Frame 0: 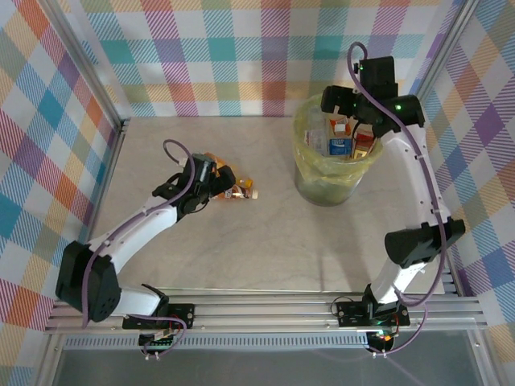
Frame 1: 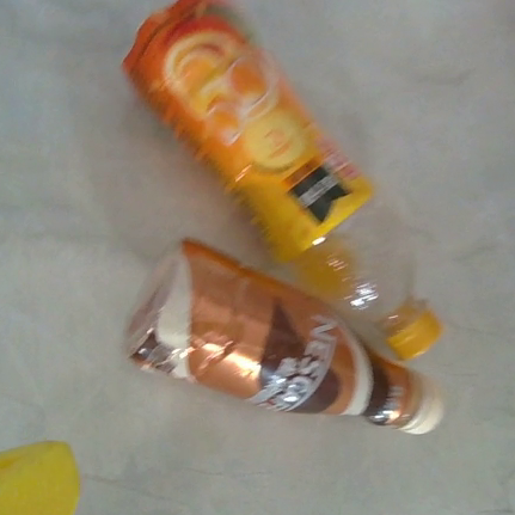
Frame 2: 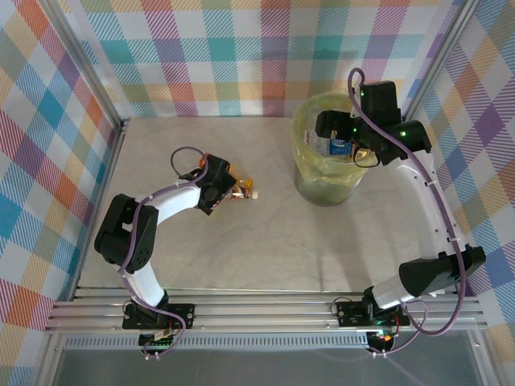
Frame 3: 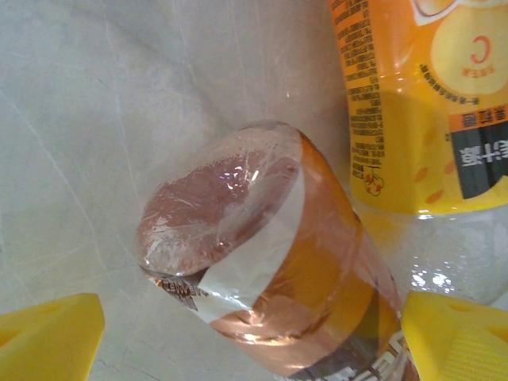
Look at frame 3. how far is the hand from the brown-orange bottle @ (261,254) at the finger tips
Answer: 4 centimeters
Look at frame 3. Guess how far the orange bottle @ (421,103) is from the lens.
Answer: 10 centimeters
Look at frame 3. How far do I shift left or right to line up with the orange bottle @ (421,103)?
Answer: right by 5 centimeters
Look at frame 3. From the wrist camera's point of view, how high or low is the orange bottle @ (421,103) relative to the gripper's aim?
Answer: up by 5 centimeters
